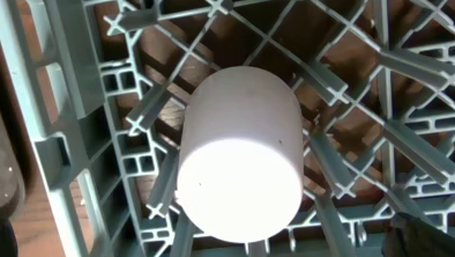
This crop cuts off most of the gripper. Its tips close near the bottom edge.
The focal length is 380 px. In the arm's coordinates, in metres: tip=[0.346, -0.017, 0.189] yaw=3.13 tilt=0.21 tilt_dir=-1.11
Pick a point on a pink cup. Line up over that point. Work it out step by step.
Pink cup: pixel (239, 154)
Going straight down, the gripper lands at: (209, 150)
Error right in the picture ~ 0.013 m
Error up in the picture ~ -0.001 m
Picture right, in the arm's axes = (cos(yaw), sin(yaw)) = (cos(3.13), sin(3.13)) = (-1.000, 0.012)
Picture up, in the arm's axes = (-sin(yaw), cos(yaw)) = (-0.012, -1.000)
Move = error right * picture right + error up * picture up = 0.013 * (-1.000, 0.012) + (-0.001) * (-0.012, -1.000) = (-0.013, 0.001) m
New position = tip + move = (0.346, -0.017) + (-0.013, 0.001) = (0.333, -0.016) m
Length of the move = sqrt((-0.013)**2 + 0.001**2) = 0.013 m
Lined up already (within 0.02 m)? 0.013 < 0.02, so yes
